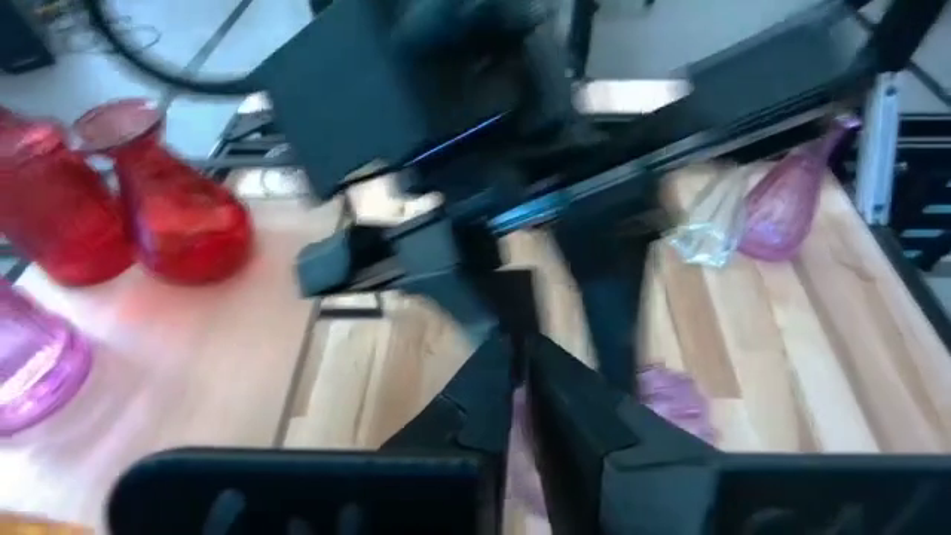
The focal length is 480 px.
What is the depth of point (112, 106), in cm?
24.0
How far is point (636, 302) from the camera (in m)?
0.145
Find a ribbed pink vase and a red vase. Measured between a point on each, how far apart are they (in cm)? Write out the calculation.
Ribbed pink vase: pixel (45, 349), depth ≈ 23.8 cm
Red vase: pixel (189, 222), depth ≈ 26.9 cm
Offset in the image plane ≈ 8.6 cm
Depth offset = 26.9 - 23.8 = 3.1 cm
Distance = sqrt(offset in the image plane^2 + depth offset^2) = sqrt(8.6^2 + 3.1^2) = 9.1 cm
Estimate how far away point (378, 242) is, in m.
0.177
